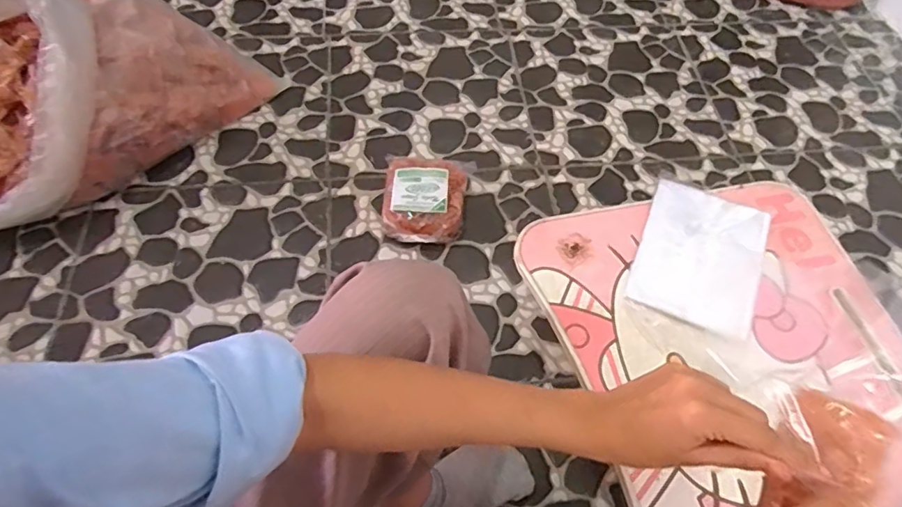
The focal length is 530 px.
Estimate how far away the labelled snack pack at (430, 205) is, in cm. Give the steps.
Edges: (383, 200), (464, 200)
Actual size ≈ 14.1 cm
Size in pixels = 464 - 383 = 81 px
Depth = focal length × actual size / size in pixels = 530 × 14.1 / 81 = 92.3 cm
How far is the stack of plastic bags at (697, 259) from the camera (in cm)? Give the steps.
Edges: (641, 236), (761, 274)
Actual size ≈ 14.9 cm
Size in pixels = √((761 - 641)² + (274 - 236)²) = 126 px
Depth = focal length × actual size / size in pixels = 530 × 14.9 / 126 = 62.7 cm
